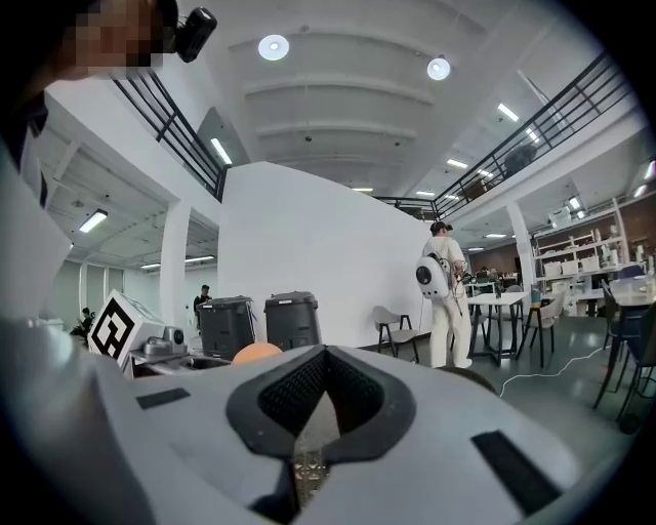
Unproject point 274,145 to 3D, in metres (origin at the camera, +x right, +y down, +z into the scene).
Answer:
(-1.742, -3.945, 4.053)

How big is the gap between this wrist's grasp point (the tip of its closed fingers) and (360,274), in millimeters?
2271

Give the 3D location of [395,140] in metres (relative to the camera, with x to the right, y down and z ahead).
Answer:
(2.298, -4.385, 4.217)

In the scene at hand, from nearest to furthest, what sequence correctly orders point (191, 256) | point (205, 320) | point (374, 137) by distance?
point (205, 320) → point (191, 256) → point (374, 137)

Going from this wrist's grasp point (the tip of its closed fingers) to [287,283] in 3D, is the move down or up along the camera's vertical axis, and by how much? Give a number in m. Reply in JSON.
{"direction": "down", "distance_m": 0.175}

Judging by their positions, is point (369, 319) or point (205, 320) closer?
point (205, 320)

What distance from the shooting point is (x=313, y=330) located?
151.6cm

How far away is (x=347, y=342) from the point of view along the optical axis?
2.194m

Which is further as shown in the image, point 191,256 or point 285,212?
point 191,256

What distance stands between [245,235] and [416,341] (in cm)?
325.3

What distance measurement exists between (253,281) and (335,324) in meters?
1.373

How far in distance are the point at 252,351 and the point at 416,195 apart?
8605 mm

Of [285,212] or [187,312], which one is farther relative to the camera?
[187,312]

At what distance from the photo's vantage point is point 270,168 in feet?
7.816

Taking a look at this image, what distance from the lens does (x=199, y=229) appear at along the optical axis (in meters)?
2.495

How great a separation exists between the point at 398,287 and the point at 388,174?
19.218 ft

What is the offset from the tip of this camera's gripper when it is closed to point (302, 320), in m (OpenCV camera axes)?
(-0.250, 0.475, 1.393)

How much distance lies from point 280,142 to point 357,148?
2585 mm

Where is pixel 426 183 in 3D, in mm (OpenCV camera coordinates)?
(4386, -3791, 5719)

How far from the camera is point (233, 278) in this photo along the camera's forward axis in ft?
7.008

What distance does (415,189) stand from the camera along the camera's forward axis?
608.9cm

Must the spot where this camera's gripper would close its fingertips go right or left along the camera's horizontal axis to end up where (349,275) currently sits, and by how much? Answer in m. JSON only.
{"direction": "right", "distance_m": 0.315}

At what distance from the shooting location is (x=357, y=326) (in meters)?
2.233

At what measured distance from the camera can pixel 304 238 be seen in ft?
7.532

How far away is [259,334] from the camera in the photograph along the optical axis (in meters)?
2.070

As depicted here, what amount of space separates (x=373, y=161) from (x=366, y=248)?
15.973 feet

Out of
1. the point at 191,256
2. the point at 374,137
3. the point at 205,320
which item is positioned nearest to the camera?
the point at 205,320
